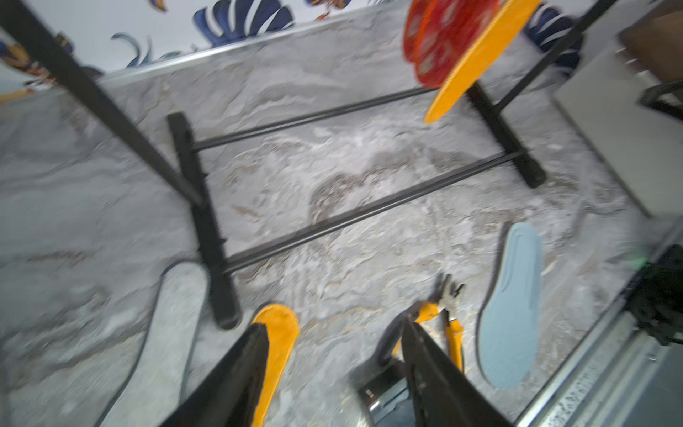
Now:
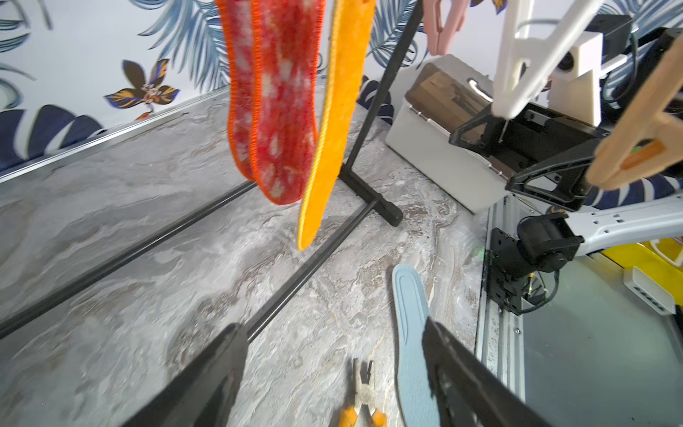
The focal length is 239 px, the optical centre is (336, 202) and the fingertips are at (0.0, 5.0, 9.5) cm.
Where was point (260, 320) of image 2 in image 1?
[376, 206]
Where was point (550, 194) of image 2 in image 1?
out of view
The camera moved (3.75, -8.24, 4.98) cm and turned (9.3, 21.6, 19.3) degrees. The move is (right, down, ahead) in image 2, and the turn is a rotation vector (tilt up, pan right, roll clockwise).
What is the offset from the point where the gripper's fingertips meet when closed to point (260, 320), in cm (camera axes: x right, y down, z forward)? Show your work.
Match in image 1: (376, 206)
Lens distortion: small, but non-square pixels can throw off triangulation
Depth ≈ 32.1 cm
Right of the camera ≈ -10.2 cm
Down from the camera ≈ 14.9 cm
From the fingertips = (right, down, depth) - fingertips = (-10.2, 14.9, 32.1) - (0.0, 5.0, 9.5) = (-10.2, 9.9, 22.6) cm
Is that point where the fingertips would close? no
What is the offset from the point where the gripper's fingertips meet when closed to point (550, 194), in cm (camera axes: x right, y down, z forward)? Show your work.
Match in image 1: out of view, so can't triangulate
Depth ≈ 23.6 cm
Right of the camera = (x - centre x) · depth / focal length = (550 - 336) · 23.6 / 239 = 21.1 cm
Down from the camera = (y - centre y) · depth / focal length = (194 - 202) · 23.6 / 239 = -0.8 cm
From the fingertips = (right, down, depth) - fingertips = (21.1, -0.8, 23.6) - (0.0, 5.0, 9.5) = (21.1, -5.8, 14.1) cm
Is that point where the fingertips would close? no
